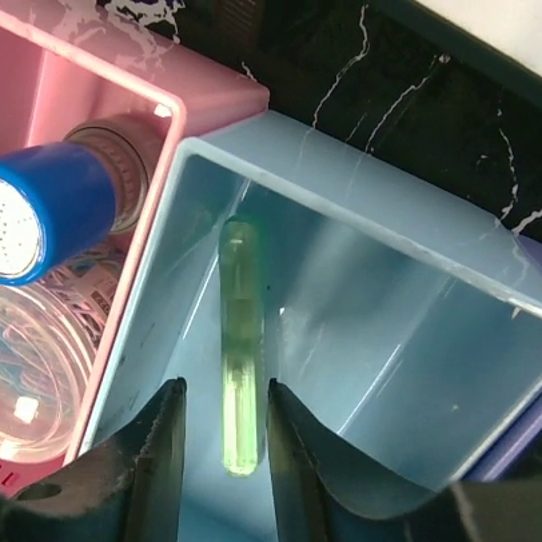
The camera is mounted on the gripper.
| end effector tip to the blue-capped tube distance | 7 cm |
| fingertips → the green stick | 3 cm |
